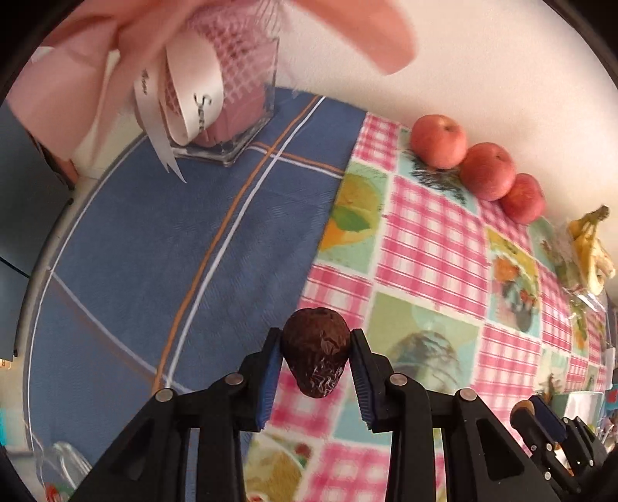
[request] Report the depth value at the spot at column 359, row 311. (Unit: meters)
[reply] 0.172
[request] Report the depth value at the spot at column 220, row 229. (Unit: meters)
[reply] 0.183
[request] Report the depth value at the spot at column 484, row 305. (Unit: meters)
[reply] 0.186
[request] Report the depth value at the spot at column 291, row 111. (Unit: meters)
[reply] 0.254
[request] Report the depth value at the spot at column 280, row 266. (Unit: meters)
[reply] 0.178
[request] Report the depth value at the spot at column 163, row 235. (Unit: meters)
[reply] 0.174
